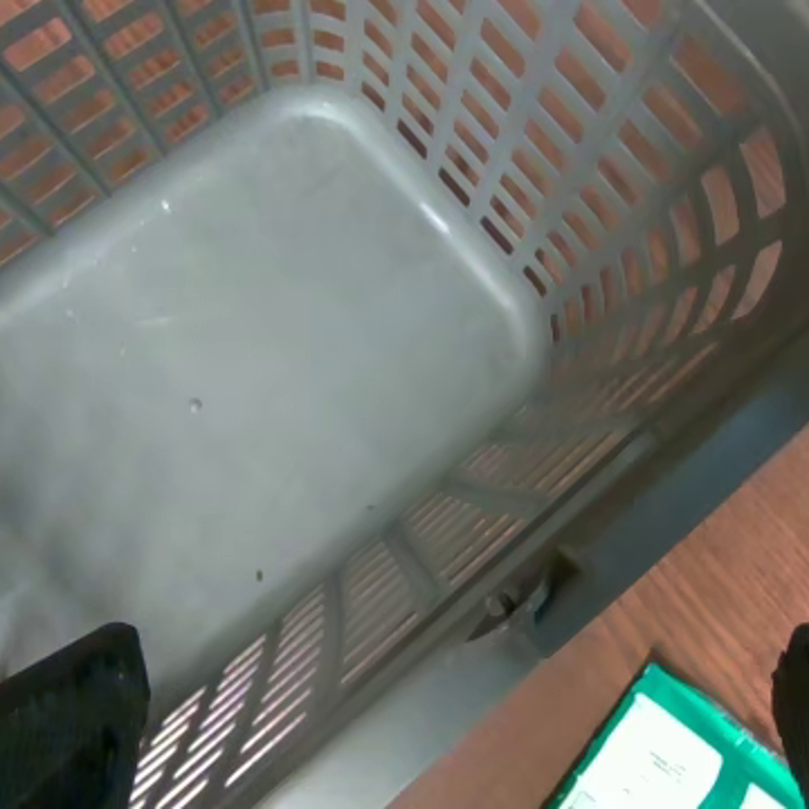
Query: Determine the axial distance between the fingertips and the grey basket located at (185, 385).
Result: It's 29.1cm.
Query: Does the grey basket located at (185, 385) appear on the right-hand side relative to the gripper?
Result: Nope.
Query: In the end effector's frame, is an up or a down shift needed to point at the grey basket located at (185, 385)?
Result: You'd move down.
